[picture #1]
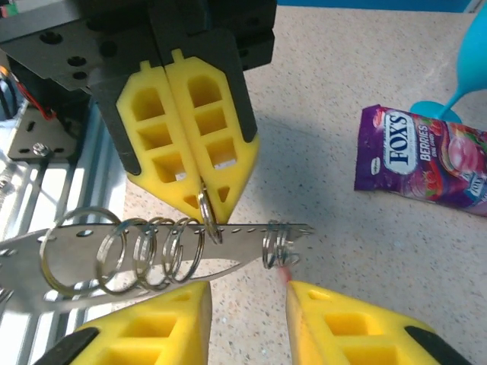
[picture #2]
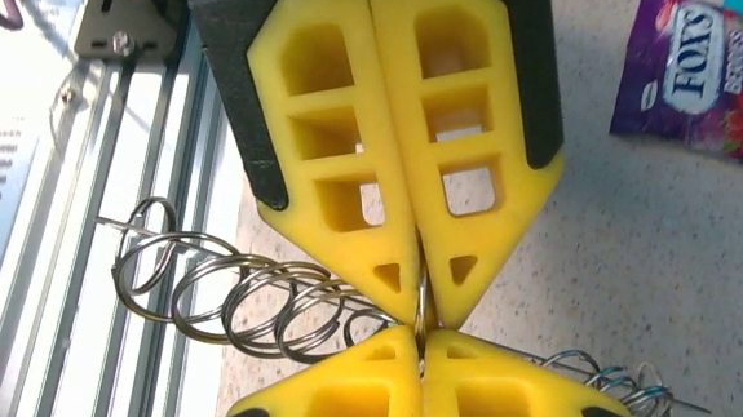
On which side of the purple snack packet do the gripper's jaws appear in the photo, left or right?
left
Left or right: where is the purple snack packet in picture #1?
right
